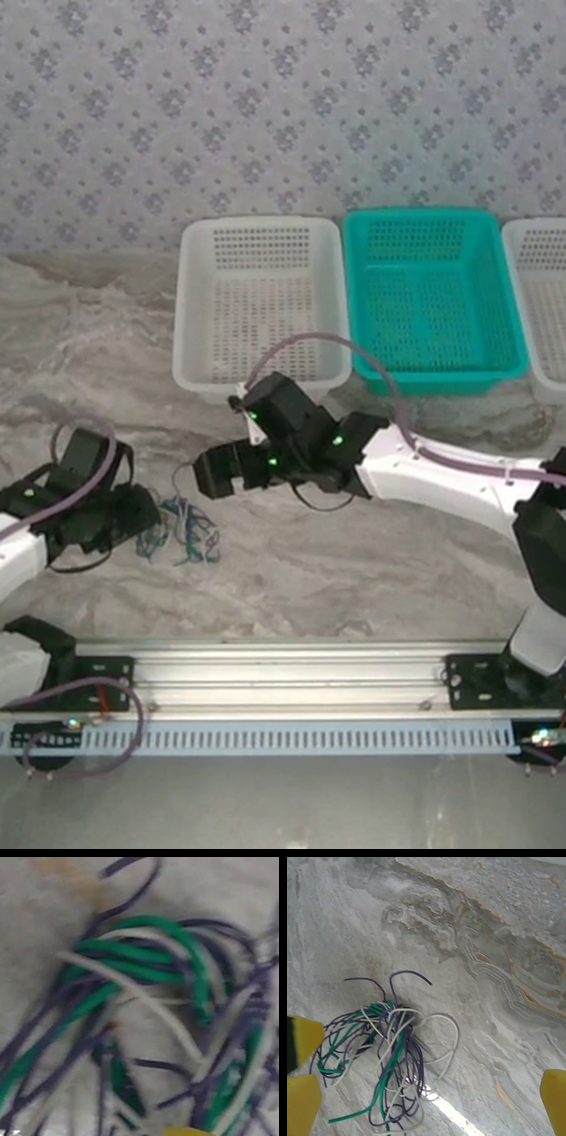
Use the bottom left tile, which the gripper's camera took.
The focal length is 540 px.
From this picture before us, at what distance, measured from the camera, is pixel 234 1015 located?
156 mm

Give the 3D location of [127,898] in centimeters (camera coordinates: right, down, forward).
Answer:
(-0.4, -2.8, 15.1)

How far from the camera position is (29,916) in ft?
0.46

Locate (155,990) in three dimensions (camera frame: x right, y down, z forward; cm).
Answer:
(0.4, -0.2, 15.8)

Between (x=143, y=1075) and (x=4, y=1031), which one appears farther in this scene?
(x=143, y=1075)

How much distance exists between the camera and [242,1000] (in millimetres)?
157

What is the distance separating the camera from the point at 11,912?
0.14 metres

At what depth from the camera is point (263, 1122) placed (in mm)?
194

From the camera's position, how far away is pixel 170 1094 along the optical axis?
17.3 centimetres

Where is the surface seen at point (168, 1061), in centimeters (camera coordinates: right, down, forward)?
(0.8, 2.0, 17.1)

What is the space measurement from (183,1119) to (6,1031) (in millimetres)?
58

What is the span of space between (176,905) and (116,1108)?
0.06 meters

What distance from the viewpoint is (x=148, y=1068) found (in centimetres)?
16.8

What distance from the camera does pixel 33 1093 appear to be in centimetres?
14.5

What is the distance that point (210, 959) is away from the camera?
160 mm

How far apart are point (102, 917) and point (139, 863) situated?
1.9 centimetres

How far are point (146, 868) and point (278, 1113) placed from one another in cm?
10.1

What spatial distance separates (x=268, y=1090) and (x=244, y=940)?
54 millimetres

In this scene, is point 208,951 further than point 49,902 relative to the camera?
Yes

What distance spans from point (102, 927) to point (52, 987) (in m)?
0.02
